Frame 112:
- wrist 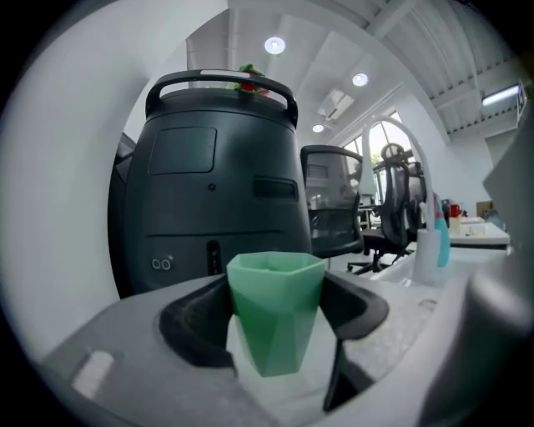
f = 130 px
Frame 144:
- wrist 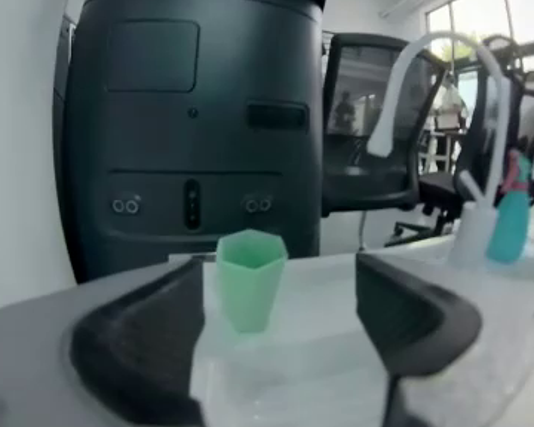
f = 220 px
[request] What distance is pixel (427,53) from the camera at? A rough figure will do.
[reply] The depth is 54 centimeters.
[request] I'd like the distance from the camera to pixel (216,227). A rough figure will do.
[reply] The depth is 41 centimeters.
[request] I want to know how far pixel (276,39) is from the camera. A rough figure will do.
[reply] Estimated at 32 centimeters.
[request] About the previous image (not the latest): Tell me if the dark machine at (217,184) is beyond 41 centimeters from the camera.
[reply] No
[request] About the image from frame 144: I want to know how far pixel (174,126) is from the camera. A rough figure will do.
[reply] It's 33 centimeters away.
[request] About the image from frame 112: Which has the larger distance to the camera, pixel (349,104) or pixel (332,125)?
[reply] It would be pixel (332,125).
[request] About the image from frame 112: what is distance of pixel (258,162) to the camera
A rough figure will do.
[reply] It's 29 centimeters away.
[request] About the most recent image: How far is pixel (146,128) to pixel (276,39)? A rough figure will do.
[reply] Roughly 28 centimeters in a straight line.
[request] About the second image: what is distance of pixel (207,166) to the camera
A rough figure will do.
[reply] 37 centimeters or so.
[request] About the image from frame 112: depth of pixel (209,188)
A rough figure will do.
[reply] Maybe 25 centimeters.
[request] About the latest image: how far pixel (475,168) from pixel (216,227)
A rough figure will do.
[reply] About 116 centimeters apart.
